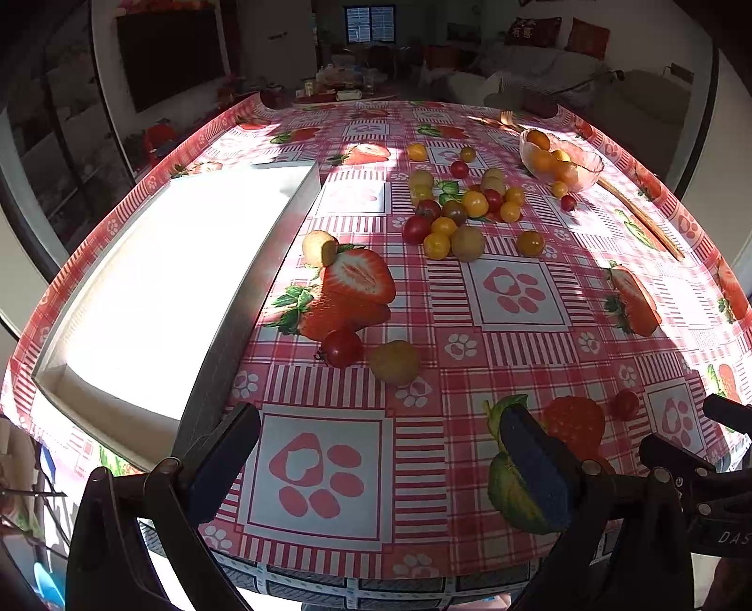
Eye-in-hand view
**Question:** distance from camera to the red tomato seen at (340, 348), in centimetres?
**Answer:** 14.9 cm

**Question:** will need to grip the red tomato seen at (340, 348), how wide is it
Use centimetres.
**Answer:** 2.2 cm

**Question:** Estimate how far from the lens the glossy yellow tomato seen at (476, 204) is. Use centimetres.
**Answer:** 22.7 cm

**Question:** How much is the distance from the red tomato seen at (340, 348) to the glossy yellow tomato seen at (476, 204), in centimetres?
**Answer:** 17.4 cm

